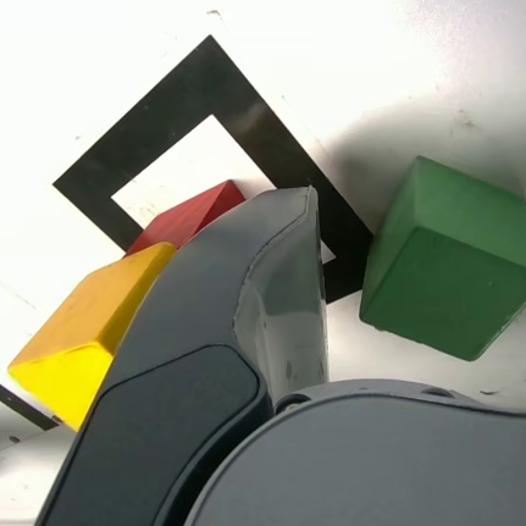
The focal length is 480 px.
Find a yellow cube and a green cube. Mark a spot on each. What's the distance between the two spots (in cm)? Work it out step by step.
Yellow cube: at (61, 366), depth: about 12.1 cm
Green cube: at (457, 256), depth: about 12.5 cm
Difference in the image plane: about 10.6 cm
Depth difference = 12.5 - 12.1 = 0.4 cm
Distance = sqrt(difference in the image plane^2 + depth difference^2) = sqrt(10.6^2 + 0.4^2) = 10.6 cm
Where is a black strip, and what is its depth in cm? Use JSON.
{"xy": [17, 409], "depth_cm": 31.5}
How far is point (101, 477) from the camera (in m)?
0.061
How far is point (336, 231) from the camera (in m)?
0.179
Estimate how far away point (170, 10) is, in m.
0.143
